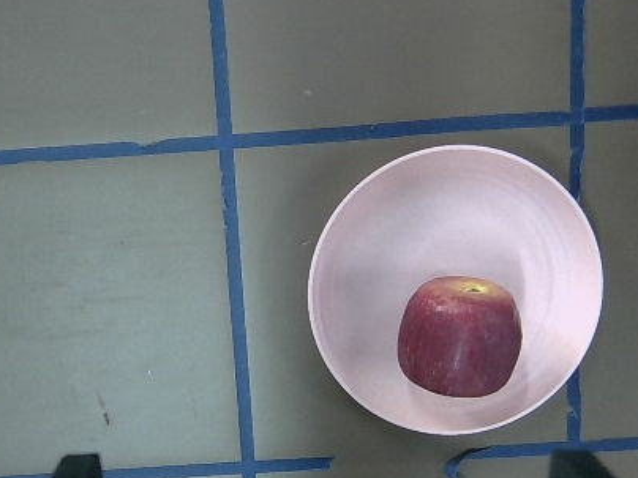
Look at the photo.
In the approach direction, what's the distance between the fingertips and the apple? 28.6 centimeters.
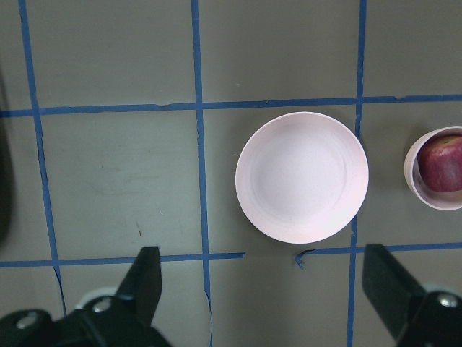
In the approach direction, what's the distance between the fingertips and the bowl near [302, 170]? 36.1 centimeters.
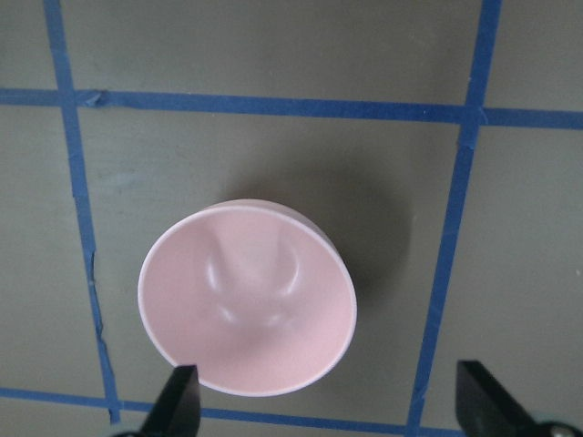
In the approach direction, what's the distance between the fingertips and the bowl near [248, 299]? 12.4 centimeters.
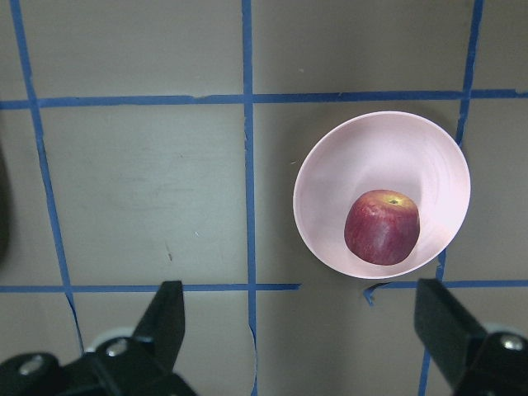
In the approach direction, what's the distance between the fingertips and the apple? 22.7 centimeters.
